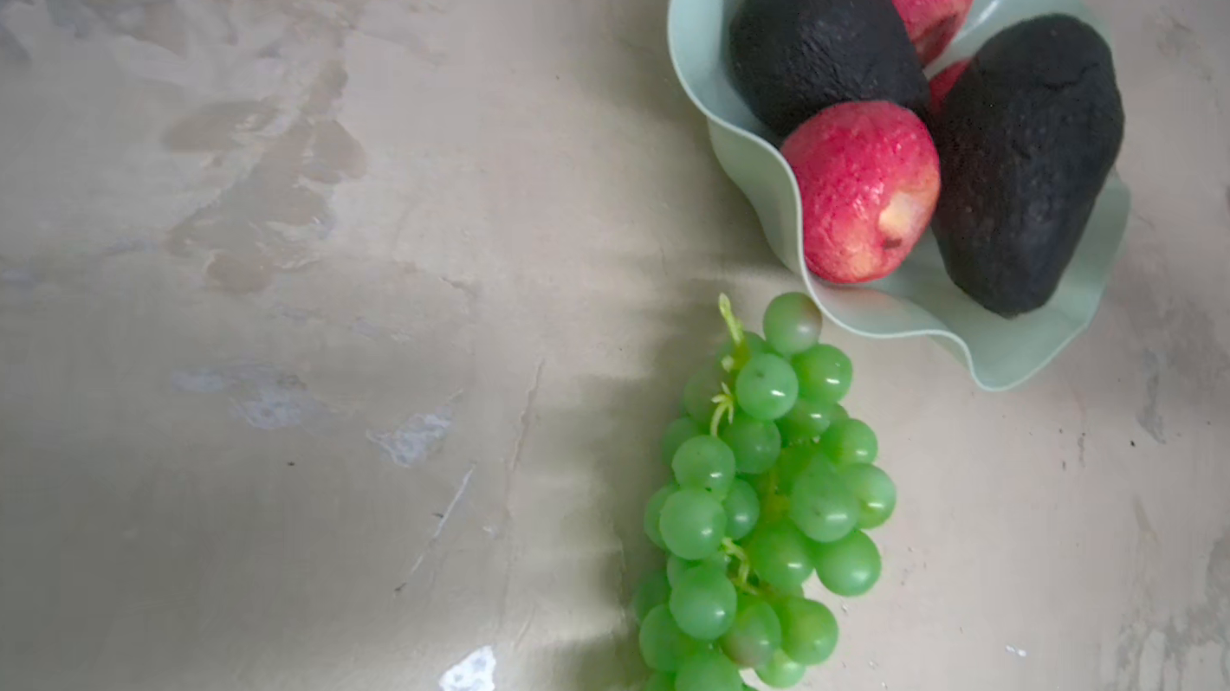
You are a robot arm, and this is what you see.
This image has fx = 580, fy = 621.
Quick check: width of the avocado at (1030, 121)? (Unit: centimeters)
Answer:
5.9 cm.
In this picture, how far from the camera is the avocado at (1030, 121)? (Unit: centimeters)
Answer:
18.5 cm.
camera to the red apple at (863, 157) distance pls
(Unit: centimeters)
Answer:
18.4 cm.
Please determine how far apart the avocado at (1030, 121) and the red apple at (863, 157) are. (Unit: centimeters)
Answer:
5.5 cm.
